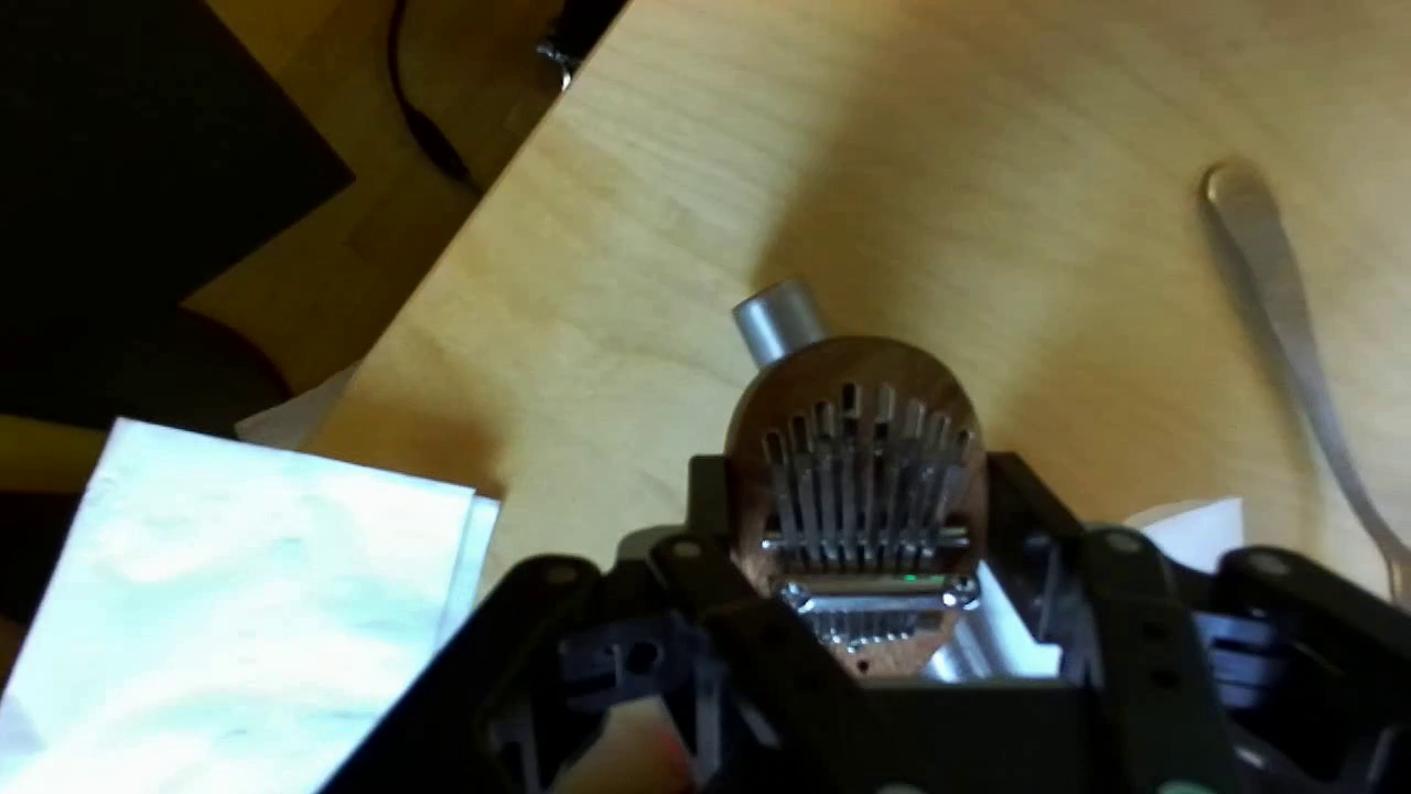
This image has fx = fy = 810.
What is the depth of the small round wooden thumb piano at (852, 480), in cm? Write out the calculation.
Real span ~ 5.0 cm
Edges: (725, 480), (984, 480)
Span in pixels = 984 - 725 = 259 px
Depth = focal length * real span / span in pixels = 810 * 5.0 / 259 = 15.6 cm
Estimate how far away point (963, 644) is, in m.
0.211
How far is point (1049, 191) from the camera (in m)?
0.258
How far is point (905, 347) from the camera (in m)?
0.155
